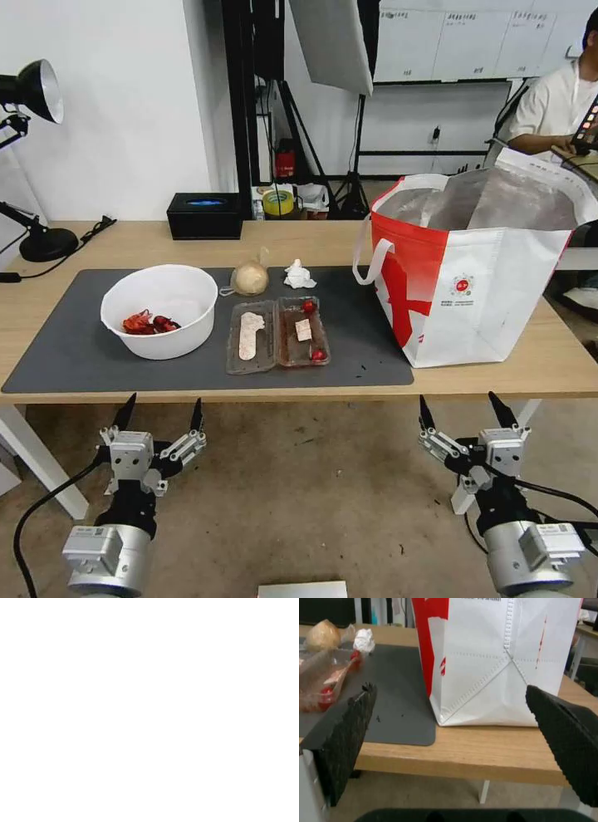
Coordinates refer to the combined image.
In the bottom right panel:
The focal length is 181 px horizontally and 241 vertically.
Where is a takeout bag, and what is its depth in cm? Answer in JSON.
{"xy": [496, 639], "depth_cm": 26.9}
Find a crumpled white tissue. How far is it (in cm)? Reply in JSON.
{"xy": [364, 640], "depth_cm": 53.3}
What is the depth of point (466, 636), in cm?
27.0
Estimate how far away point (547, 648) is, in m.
0.271
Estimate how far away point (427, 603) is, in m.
0.286
